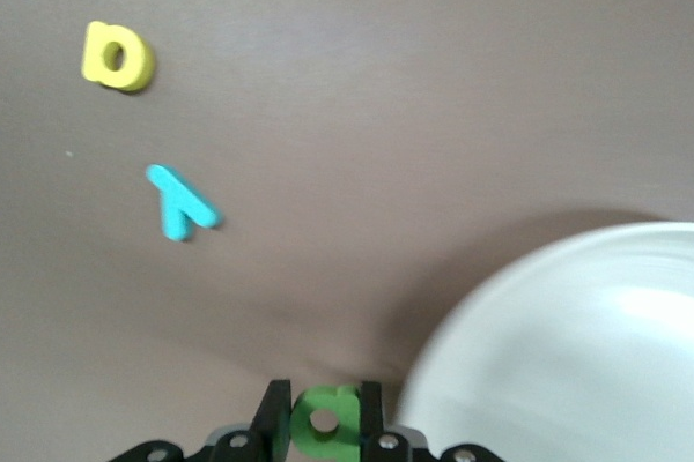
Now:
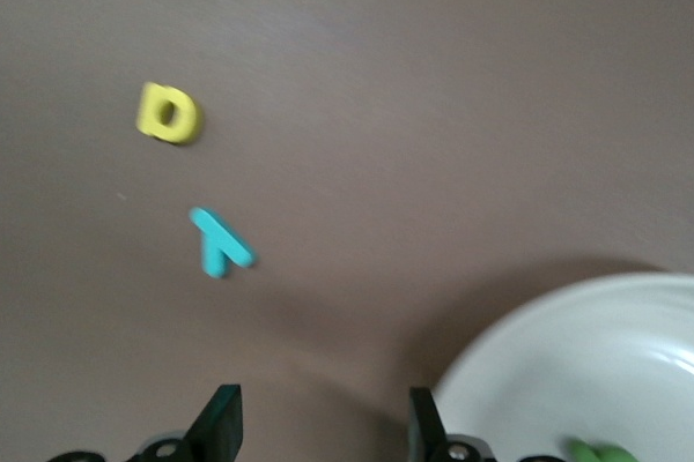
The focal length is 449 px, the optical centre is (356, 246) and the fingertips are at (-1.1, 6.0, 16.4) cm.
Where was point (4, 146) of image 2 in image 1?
out of view
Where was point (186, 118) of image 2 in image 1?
[136, 61]
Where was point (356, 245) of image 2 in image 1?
[332, 201]
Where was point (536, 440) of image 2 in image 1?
[515, 416]
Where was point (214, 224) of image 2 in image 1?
[173, 182]
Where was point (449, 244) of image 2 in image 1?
[434, 199]
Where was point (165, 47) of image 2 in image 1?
out of view
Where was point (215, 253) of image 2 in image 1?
[176, 214]
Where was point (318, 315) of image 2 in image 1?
[293, 281]
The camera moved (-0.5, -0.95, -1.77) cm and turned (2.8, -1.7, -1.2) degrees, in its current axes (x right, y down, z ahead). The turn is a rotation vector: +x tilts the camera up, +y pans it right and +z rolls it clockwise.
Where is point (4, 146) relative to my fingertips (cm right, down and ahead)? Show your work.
In image 1: out of view, so can't triangulate
Depth by eye ≈ 22.7 cm
Right of the camera ≈ -18.1 cm
Down from the camera ≈ -5.2 cm
Offset = (right, down, depth) - fingertips = (-18.1, -5.2, 22.7) - (-1.1, 6.0, 16.4) = (-17.0, -11.2, 6.3) cm
Would the fingertips close on that exact spot? no
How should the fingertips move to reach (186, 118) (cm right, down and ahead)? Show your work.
In image 1: (136, 61)
Lens distortion: small
With the camera's turn undone = (136, 61) rotated by (-2.8, 1.7, 1.2) degrees = (160, 84)
Disparity in y = 84 - 118 = -34 px
Pixels from centre = 84 - 246 = -162 px
Depth = (focal length × move down - pixels from centre × move ahead) / disparity = (449 × (-0.95) - (-162) × (-1.77)) / (-34) = (-426.55 - 286.74) / (-34) = -713.29 / (-34) = 21.0 cm
Right of the camera = (x - centre x) × depth / focal length = (186 - 356) × 21.0 / 449 = -8.0 cm
Down from the camera = (y - centre y) × depth / focal length = (118 - 246) × 21.0 / 449 = -6.0 cm
Offset = (right, down, depth) - fingertips = (-8.0, -6.0, 21.0) - (-1.1, 6.0, 16.4) = (-6.9, -12.0, 4.6) cm
Would the fingertips close on that exact spot? no
